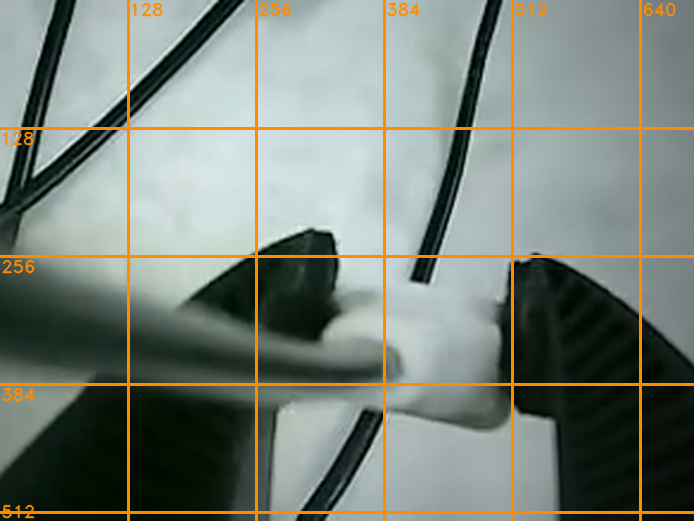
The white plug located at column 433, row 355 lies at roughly 127 mm from the camera.
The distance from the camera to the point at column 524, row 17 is 262 mm.
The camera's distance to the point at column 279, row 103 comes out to 271 mm.
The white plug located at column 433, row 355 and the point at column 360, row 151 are 142 mm apart.
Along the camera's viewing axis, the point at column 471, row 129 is 258 mm out.
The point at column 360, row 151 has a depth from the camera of 264 mm.
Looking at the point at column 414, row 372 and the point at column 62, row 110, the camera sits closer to the point at column 414, row 372.
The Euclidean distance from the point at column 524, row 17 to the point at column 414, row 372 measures 158 mm.
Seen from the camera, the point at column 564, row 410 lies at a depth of 106 mm.
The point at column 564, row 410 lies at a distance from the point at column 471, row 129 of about 159 mm.
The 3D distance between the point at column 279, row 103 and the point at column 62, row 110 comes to 57 mm.
